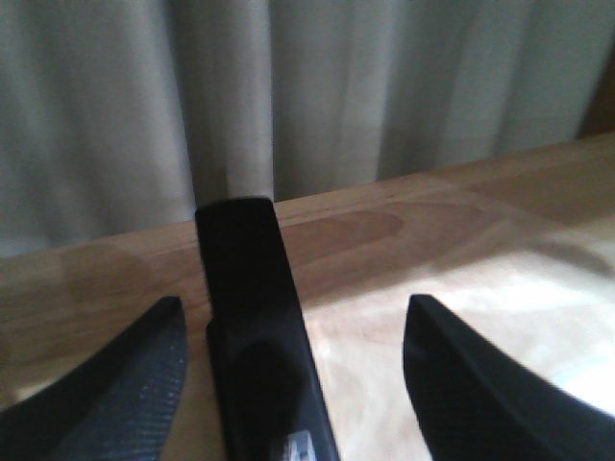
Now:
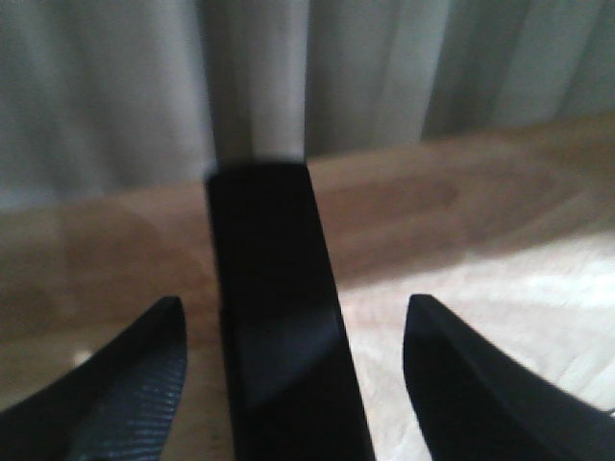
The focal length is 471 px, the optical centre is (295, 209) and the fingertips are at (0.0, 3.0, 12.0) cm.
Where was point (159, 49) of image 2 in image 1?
[143, 110]
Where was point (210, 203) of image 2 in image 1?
[197, 229]
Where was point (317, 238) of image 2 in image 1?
[283, 258]
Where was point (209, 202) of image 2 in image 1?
[196, 229]
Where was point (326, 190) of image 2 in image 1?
[289, 225]
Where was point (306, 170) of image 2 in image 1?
[271, 205]
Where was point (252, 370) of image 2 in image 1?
[236, 358]
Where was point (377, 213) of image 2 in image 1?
[334, 243]
